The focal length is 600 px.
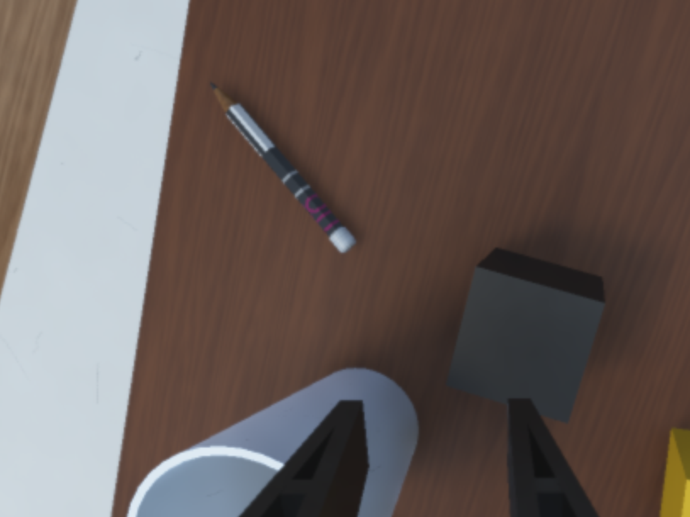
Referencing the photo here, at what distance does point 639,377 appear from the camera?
256 mm

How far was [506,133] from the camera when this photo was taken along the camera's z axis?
26.4 cm

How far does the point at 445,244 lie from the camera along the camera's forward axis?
0.284 metres

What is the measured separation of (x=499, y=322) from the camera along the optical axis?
0.227 meters

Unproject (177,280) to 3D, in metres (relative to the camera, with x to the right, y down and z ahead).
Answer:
(-0.084, 0.012, 0.347)

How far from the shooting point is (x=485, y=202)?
273 mm

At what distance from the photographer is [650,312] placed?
0.250 m

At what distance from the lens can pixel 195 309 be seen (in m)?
0.346

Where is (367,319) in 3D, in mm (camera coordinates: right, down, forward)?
(14, 31, 307)

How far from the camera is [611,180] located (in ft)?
0.813
